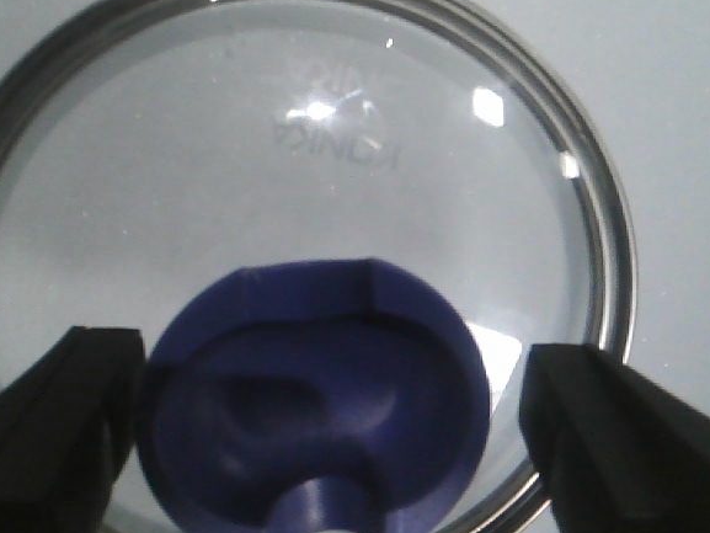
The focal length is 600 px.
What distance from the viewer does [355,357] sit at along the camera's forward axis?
0.11 metres

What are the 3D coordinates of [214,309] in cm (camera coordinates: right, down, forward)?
(-2.4, 0.7, 10.1)

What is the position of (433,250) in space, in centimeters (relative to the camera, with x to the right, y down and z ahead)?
(2.1, -0.4, 16.3)

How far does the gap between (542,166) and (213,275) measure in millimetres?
91

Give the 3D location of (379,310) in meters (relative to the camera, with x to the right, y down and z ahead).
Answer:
(0.004, 0.008, 0.104)

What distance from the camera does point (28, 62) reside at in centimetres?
13.8

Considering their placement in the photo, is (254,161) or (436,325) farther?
(254,161)

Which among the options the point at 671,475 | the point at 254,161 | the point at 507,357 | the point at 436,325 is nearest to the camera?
the point at 671,475

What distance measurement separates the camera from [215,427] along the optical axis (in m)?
0.11

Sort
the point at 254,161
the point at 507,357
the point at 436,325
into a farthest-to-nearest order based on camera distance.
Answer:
1. the point at 507,357
2. the point at 254,161
3. the point at 436,325

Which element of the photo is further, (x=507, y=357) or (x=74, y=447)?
(x=507, y=357)

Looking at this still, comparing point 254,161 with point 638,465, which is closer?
point 638,465

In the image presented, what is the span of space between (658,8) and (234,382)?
14.0 cm

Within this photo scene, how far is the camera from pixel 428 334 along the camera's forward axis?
108mm

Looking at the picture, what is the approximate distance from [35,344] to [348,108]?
100 mm

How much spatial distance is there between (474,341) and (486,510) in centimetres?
9.4

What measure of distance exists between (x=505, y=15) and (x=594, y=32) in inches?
0.96

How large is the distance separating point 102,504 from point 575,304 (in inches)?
5.18

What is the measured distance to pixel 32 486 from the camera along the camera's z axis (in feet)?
0.23

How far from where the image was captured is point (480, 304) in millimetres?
169

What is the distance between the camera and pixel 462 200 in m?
0.16

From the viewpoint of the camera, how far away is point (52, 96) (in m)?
0.14

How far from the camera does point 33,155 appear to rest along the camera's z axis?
144 millimetres
